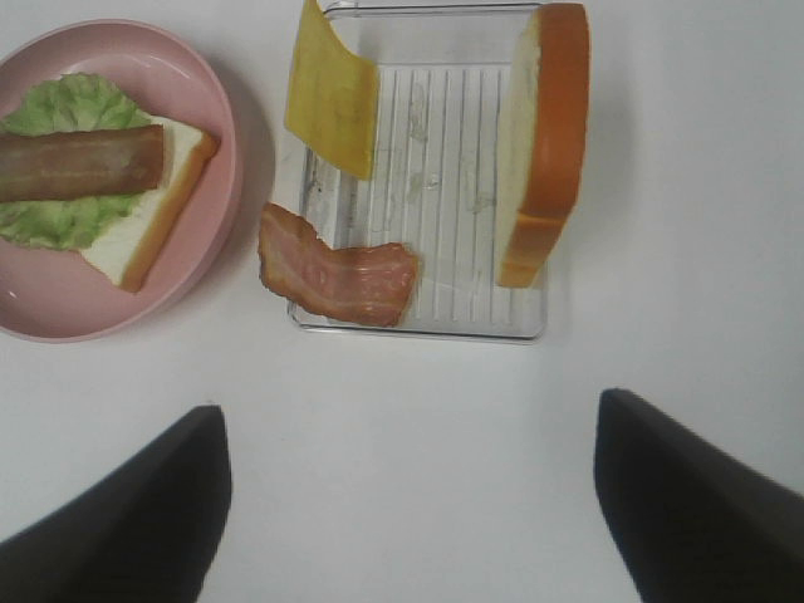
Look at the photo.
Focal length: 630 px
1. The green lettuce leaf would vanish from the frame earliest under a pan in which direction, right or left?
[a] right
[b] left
a
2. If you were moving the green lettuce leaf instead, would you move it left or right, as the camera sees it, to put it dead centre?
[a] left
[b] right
b
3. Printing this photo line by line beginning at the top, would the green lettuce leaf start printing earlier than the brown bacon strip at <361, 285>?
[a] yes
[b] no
a
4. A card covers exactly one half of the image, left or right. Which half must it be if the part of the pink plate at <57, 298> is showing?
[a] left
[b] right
b
